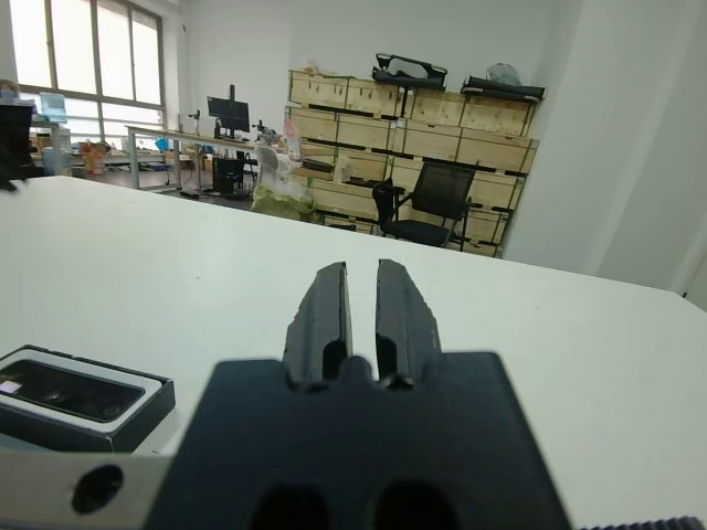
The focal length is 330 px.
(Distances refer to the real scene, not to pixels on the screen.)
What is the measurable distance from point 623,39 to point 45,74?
16.898 feet

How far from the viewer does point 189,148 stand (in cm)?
374.0

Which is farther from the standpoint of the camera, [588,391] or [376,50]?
[376,50]

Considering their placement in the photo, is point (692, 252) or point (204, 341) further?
point (692, 252)

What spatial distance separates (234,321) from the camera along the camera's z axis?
12.46 inches

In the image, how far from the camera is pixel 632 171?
2281 millimetres

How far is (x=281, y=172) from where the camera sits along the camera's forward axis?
2.892 meters

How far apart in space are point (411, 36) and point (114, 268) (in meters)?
3.421

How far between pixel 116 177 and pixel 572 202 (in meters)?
4.484

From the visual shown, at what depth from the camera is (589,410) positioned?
0.894 feet

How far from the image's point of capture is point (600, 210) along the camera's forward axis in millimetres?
2397

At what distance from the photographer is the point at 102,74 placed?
3.735m

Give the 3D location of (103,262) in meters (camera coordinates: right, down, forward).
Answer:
(-0.317, -0.025, 0.395)

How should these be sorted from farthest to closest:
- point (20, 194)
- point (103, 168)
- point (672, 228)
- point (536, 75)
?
point (103, 168) → point (536, 75) → point (672, 228) → point (20, 194)

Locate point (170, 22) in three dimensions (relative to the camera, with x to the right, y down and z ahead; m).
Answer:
(-2.400, -3.222, 3.960)

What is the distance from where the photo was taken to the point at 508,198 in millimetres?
2795

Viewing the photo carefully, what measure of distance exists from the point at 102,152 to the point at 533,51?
14.507ft
